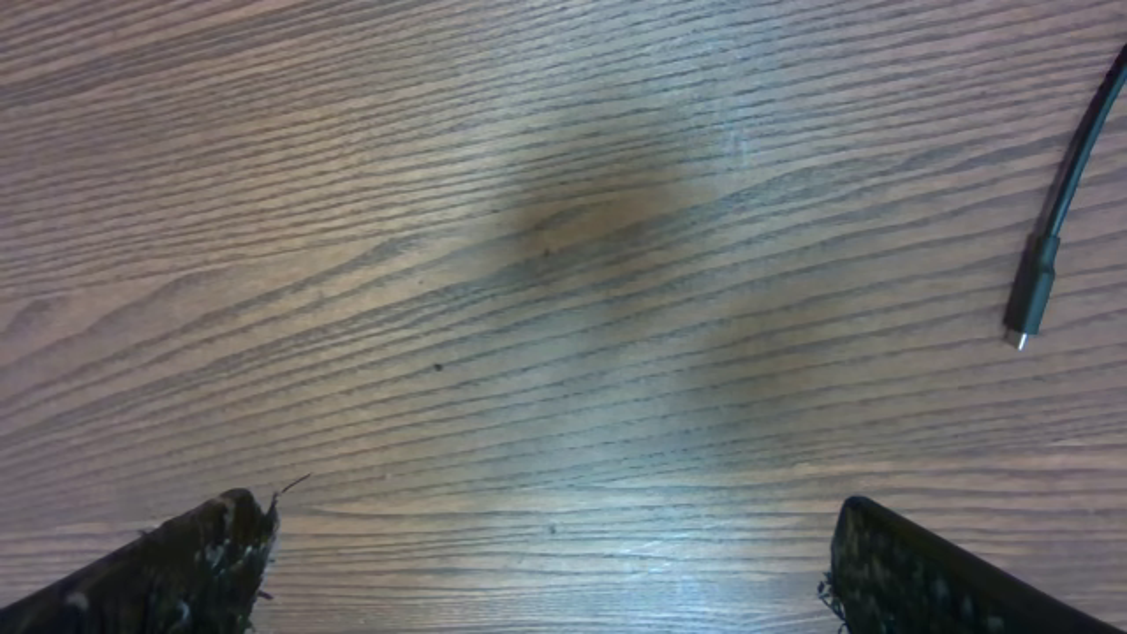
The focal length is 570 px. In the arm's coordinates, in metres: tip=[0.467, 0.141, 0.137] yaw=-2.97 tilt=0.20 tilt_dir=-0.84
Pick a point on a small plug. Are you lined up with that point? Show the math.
Small plug: at (1031, 291)
Spot straight below the gripper: (598, 311)
Error right in the picture ≈ 0.155 m
Error up in the picture ≈ 0.014 m
Picture right, in the arm's axes = (cos(yaw), sin(yaw)) = (cos(-2.97), sin(-2.97)) = (-0.985, -0.171)
Picture up, in the arm's axes = (-sin(yaw), cos(yaw)) = (0.171, -0.985)
Move = error right · picture right + error up · picture up = 0.155 · (-0.985, -0.171) + 0.014 · (0.171, -0.985) = (-0.150, -0.040) m
New position = tip + move = (0.467, 0.141) + (-0.150, -0.040) = (0.317, 0.101) m
Length of the move = √((-0.150)² + (-0.040)²) = 0.155 m
Lined up (within 0.02 m)? 0.155 ≥ 0.02, so no
